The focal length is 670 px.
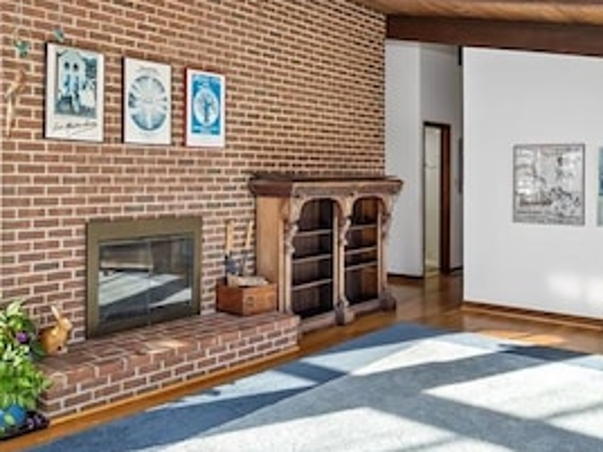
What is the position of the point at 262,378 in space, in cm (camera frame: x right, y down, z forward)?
(-29, 101, 454)

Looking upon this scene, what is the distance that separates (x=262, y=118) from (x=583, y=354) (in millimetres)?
3087

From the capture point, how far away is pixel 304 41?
246 inches

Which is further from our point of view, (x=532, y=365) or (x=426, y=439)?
(x=532, y=365)

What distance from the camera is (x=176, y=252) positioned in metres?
4.96

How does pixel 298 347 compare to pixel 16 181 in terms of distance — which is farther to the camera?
pixel 298 347

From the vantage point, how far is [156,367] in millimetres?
4178

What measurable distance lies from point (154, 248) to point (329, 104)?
8.77ft

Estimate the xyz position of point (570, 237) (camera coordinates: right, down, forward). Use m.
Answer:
(2.44, 0.08, 6.83)

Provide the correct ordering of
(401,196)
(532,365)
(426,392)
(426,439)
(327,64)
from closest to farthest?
(426,439), (426,392), (532,365), (327,64), (401,196)

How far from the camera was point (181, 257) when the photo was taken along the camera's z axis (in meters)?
5.00

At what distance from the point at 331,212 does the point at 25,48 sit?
3.46 meters

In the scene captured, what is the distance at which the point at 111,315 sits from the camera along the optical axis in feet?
14.7

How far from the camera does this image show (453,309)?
725 cm

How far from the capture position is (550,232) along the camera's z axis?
6922mm

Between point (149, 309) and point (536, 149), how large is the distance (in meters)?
4.18

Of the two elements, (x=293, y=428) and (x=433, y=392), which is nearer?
(x=293, y=428)

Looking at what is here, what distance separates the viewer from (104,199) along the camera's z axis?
4378 mm

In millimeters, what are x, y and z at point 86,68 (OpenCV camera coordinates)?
(-1417, -1037, 4173)

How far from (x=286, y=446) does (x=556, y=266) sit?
4311 millimetres

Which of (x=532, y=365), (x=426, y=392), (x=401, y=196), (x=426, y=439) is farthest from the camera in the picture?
(x=401, y=196)

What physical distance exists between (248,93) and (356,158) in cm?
192

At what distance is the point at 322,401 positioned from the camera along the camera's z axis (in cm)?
413
